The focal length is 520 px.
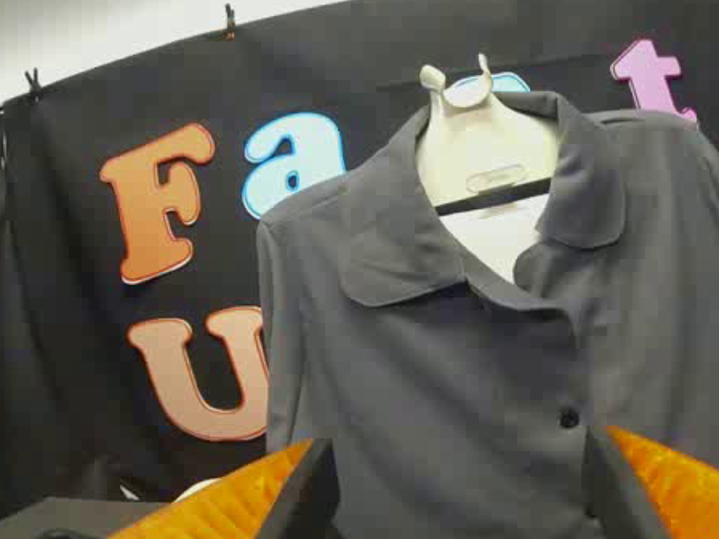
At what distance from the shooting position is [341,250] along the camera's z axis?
1.393ft

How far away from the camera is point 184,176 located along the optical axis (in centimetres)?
113.5

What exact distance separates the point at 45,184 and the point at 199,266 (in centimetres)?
51.3

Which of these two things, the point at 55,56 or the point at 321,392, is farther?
the point at 55,56

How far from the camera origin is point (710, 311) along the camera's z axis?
357 mm

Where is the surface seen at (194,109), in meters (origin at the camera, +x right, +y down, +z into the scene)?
(-0.404, -0.420, 1.150)

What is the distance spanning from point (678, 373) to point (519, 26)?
41.59 inches

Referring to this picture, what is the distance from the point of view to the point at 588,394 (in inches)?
14.24

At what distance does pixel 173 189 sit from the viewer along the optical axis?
113.6 cm

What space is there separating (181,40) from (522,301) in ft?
4.016

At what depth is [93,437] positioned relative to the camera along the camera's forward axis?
1.139 m

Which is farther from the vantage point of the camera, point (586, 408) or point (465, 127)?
point (465, 127)

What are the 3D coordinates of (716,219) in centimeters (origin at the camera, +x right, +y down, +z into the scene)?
(29.9, -4.4, 36.7)

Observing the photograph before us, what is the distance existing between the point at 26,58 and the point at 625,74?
1736mm

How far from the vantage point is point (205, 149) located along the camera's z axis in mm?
1135

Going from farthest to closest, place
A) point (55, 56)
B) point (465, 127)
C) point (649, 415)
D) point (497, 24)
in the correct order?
point (55, 56) → point (497, 24) → point (465, 127) → point (649, 415)

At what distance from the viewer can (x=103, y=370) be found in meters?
1.151
